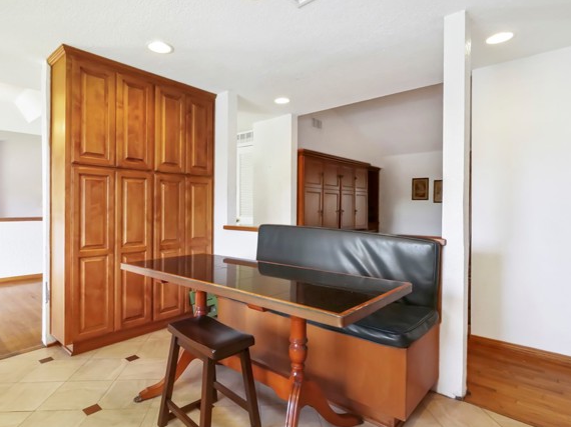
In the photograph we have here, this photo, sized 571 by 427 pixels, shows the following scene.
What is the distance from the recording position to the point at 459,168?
6.88 feet

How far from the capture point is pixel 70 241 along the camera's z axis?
2.50 meters

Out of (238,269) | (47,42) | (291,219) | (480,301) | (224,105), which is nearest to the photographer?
(238,269)

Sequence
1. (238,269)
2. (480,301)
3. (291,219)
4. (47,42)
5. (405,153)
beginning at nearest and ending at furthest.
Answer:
(238,269), (47,42), (480,301), (291,219), (405,153)

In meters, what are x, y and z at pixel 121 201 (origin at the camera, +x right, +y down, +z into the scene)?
(-1.44, -0.10, 2.81)

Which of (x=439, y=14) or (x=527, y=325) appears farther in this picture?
(x=527, y=325)

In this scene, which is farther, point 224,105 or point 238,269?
point 224,105

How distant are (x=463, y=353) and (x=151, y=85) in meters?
3.30

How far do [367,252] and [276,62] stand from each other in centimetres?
179

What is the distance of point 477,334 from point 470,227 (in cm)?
95

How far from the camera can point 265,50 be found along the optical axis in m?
2.61

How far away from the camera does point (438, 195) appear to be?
603cm

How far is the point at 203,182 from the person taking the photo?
3.51 metres

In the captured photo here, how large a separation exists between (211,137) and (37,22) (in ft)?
5.68

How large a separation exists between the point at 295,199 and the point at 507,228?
243cm

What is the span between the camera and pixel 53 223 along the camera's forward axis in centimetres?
267

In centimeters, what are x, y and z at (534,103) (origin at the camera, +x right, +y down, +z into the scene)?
(199, -88, 273)

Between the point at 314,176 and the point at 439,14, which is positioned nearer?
the point at 439,14

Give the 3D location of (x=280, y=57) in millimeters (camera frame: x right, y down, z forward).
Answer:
(-42, -1291, 2738)

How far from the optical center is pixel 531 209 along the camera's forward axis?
107 inches

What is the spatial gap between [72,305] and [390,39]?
3.17m

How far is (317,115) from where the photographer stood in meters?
4.99

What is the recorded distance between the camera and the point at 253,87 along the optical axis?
341cm
